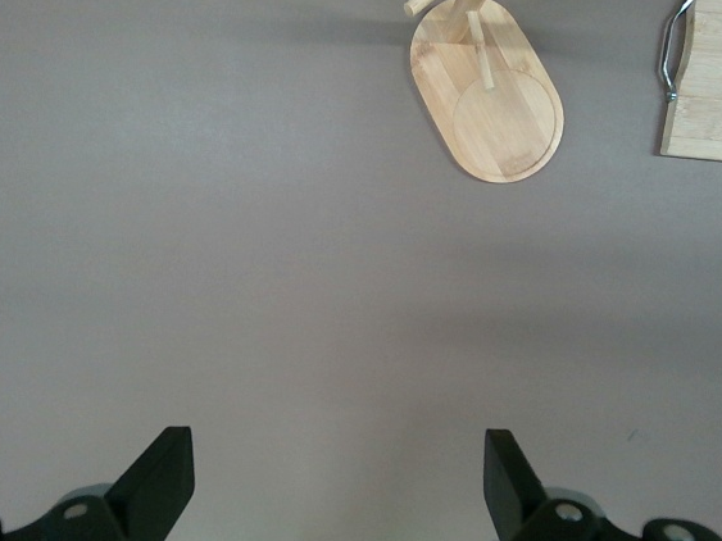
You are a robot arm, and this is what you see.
Q: Is the rack at (493,96) less than 0.8 meters away from where the picture was taken?
[A] No [B] Yes
A: B
Q: How far are the rack at (493,96) and point (639,235) from each other?
[A] 0.413 meters [B] 0.248 meters
A: B
Q: Please tell me the depth of point (468,241) as seen from the camera.
[A] 0.884 meters [B] 0.608 meters [C] 1.286 meters
A: B
Q: Find the distance between point (600,500) and the camera.
[A] 0.666 meters [B] 0.377 meters [C] 0.214 meters
A: A
Q: Work out how far point (468,241) is from point (426,404).
[A] 0.606 meters [B] 0.219 meters [C] 1.007 meters [D] 0.364 meters
A: B
